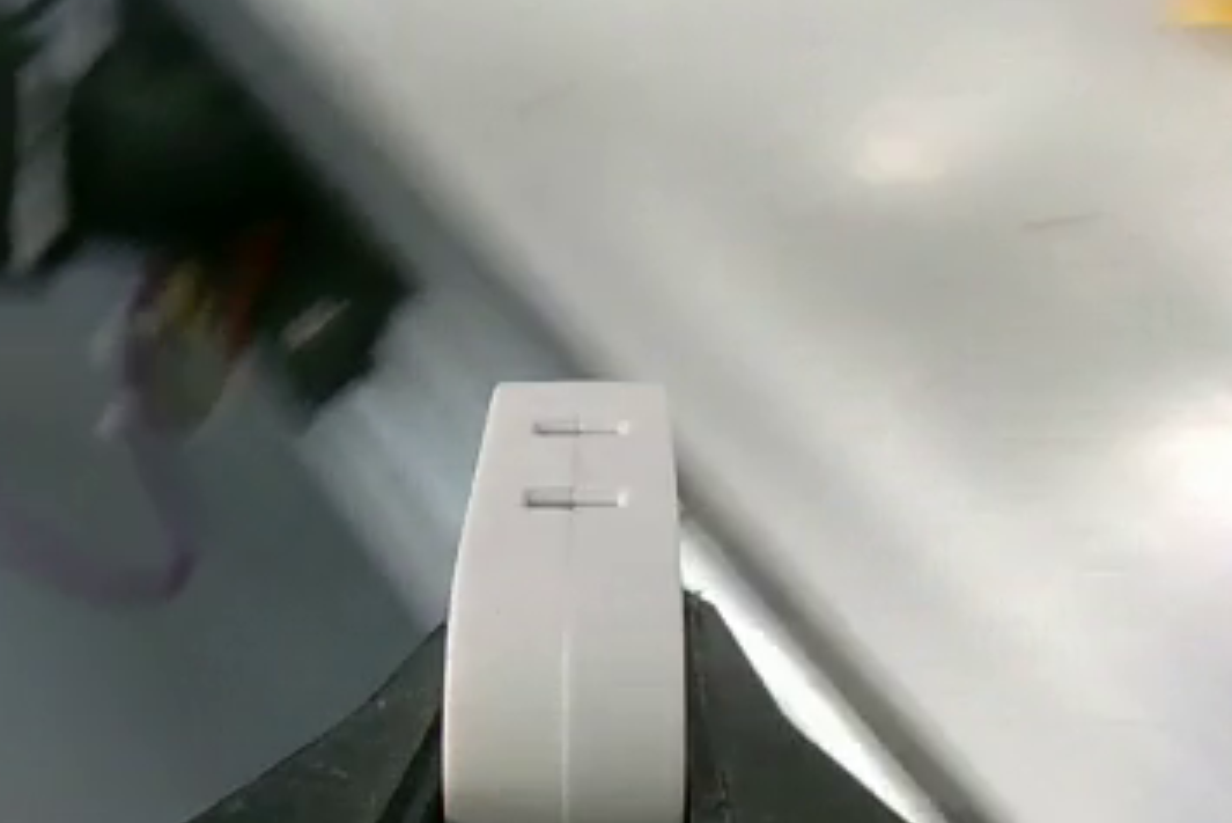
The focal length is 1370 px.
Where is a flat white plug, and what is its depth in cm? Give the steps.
Location: (577, 675)
Opposite edges: (445, 795), (685, 795)
Apparent span = 685 − 445 = 240 px
Real span ≈ 1.7 cm
Depth = focal length × real span / apparent span = 1370 × 1.7 / 240 = 9.7 cm
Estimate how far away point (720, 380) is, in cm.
35.3
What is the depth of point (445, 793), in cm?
10.0
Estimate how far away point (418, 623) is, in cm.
43.7
